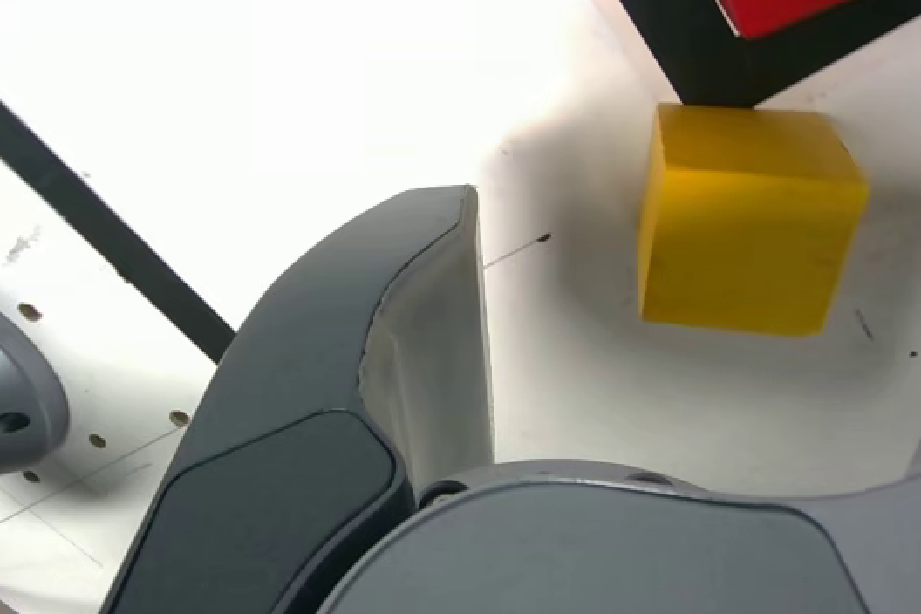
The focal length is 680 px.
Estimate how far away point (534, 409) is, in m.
0.236
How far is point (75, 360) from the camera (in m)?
0.272
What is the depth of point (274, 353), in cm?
8.4
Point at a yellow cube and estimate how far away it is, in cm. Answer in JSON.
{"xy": [756, 194], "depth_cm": 13.8}
